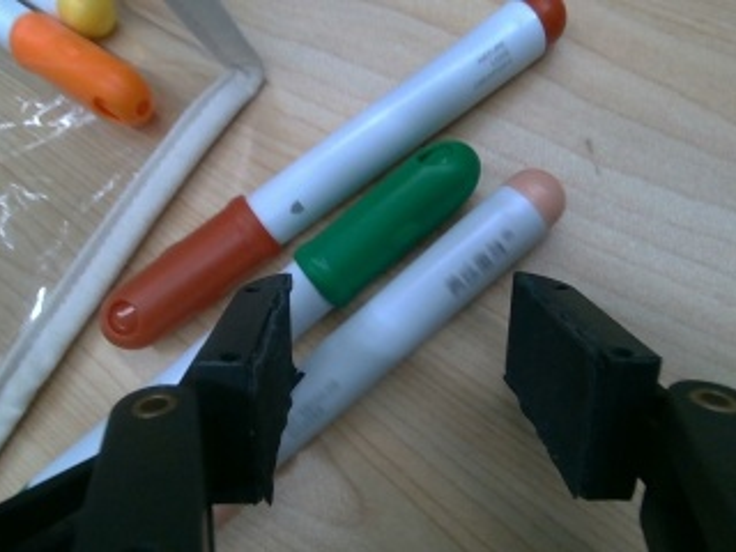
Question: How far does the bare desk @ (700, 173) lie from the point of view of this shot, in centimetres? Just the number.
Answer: 12

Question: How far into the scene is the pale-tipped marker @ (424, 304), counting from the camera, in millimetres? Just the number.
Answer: 107

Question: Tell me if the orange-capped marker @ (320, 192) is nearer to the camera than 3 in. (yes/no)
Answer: No.

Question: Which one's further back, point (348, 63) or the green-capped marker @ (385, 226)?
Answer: point (348, 63)

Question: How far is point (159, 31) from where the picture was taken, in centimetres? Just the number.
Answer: 15

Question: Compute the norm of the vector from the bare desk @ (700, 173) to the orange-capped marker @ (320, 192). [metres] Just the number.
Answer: 0.09

